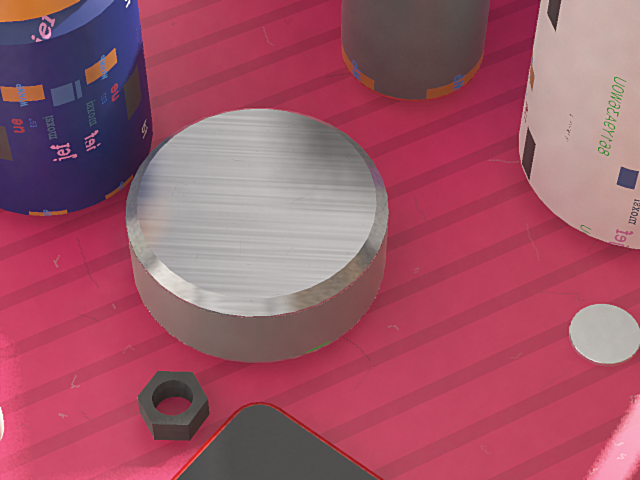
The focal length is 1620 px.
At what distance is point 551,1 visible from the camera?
500 millimetres

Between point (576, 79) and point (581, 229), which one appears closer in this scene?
point (576, 79)

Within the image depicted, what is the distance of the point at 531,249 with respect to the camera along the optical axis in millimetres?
553

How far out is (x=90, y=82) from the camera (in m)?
0.51

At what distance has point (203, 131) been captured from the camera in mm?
537

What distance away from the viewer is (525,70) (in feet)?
1.97

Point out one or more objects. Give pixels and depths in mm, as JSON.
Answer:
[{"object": "can", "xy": [257, 234], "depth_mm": 512}, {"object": "coin", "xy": [604, 335], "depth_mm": 530}]

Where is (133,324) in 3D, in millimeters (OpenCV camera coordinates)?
(-61, 28, 534)

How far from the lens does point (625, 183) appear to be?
1.708 feet

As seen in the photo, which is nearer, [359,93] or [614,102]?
[614,102]

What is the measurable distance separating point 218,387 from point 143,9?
0.17 m

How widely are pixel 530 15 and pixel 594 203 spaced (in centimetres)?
11.1

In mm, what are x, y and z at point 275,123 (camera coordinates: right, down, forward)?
(-15, -39, 539)

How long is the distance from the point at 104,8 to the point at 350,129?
4.83 inches

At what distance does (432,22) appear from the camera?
1.818 feet

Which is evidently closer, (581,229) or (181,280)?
(181,280)

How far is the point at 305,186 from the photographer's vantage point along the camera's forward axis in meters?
0.52

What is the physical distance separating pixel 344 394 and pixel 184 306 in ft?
0.19
